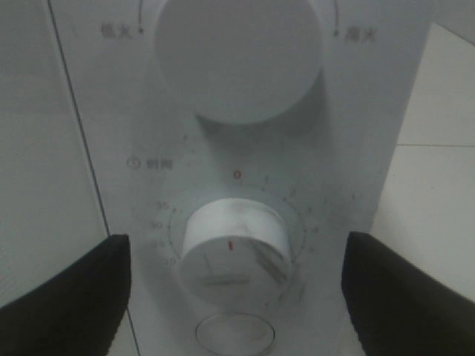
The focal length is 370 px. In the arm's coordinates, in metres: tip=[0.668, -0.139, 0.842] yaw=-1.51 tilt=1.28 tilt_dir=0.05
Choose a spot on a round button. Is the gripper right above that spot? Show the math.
Round button: at (234, 336)
Where the gripper would land: (237, 259)
Error right in the image ~ 0.003 m
Error up in the image ~ 0.009 m (measured in the arm's xy plane; from this camera angle, the point appears below the landing spot)
Image right, in the arm's axes = (cos(yaw), sin(yaw)) = (cos(-1.51), sin(-1.51)) = (0.061, -0.998)
Image up, in the arm's axes = (-sin(yaw), cos(yaw)) = (0.998, 0.061)
Move = error right * image right + error up * image up = 0.003 * (0.061, -0.998) + 0.009 * (0.998, 0.061) = (0.009, -0.002) m
New position = tip + move = (0.668, -0.139) + (0.009, -0.002) = (0.677, -0.141) m
Length of the move = sqrt(0.009**2 + (-0.002)**2) = 0.009 m
Lined up (within 0.02 m)? 0.009 < 0.02, so yes
